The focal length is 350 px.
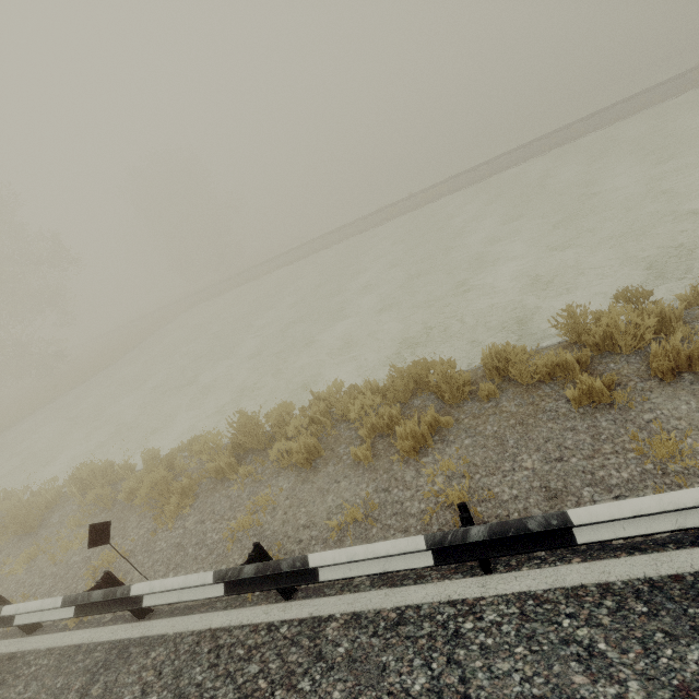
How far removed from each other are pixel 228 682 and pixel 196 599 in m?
0.72

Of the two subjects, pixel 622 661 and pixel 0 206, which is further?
pixel 0 206

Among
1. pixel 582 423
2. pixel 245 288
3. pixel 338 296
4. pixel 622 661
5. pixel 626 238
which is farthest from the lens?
pixel 245 288

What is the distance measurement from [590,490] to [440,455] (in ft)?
5.33

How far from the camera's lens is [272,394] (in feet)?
32.3

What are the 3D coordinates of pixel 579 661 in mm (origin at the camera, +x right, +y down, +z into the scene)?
(1489, 2020, 2264)

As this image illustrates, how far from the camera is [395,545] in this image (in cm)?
268

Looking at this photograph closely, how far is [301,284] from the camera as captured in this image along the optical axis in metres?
23.7

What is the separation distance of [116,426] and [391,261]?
14.3 m

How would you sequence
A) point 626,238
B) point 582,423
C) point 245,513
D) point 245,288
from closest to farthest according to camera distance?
point 582,423 < point 245,513 < point 626,238 < point 245,288

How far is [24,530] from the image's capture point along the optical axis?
23.5 feet

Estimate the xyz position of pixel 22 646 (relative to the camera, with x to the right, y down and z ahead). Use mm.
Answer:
(-4179, 3788, 4465)

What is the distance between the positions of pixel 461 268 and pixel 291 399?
7.72m

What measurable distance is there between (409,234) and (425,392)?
65.5 feet

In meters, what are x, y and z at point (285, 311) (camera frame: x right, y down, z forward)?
(-3.32, -1.96, 18.19)

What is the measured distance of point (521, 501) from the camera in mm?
3547

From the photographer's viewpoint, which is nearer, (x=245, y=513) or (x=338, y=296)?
(x=245, y=513)

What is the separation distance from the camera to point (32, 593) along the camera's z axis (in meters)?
5.58

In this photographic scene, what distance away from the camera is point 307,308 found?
16.8 metres

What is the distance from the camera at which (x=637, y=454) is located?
3459 millimetres

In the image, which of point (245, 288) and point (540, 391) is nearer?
point (540, 391)

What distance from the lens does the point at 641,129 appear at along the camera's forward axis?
21.5 metres
